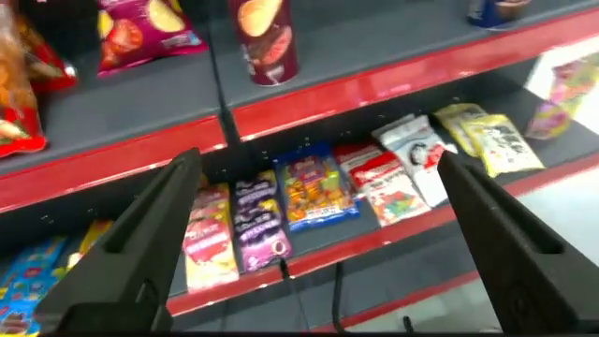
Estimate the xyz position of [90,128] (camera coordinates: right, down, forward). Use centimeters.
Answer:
(-26.0, -5.7, 36.7)

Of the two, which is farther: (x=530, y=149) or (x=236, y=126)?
(x=530, y=149)

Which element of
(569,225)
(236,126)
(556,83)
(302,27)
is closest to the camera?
(236,126)

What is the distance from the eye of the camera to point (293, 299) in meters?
0.993

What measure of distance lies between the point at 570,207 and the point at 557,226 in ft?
0.419

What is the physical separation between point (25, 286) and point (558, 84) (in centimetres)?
134.7

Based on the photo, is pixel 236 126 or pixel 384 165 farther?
pixel 384 165

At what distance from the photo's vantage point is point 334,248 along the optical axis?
2.196ft

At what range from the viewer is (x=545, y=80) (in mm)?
879

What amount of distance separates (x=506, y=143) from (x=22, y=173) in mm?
952

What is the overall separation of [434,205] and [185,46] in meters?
0.605

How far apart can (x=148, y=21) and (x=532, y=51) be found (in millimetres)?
532

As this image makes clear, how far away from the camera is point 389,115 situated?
854mm

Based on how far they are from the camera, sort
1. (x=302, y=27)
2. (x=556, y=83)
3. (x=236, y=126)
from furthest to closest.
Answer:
(x=556, y=83) > (x=302, y=27) > (x=236, y=126)

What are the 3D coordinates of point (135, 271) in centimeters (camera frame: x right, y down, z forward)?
(-4.0, 2.3, 7.2)

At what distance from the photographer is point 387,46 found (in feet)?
1.288

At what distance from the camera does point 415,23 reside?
0.426 m

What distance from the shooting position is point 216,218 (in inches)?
27.84

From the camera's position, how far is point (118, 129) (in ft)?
1.159

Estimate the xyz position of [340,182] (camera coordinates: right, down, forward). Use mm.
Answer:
(96, 18, 744)

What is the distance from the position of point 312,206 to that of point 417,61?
41.0 cm

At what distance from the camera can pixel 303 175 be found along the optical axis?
2.492 ft

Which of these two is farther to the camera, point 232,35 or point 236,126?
point 232,35
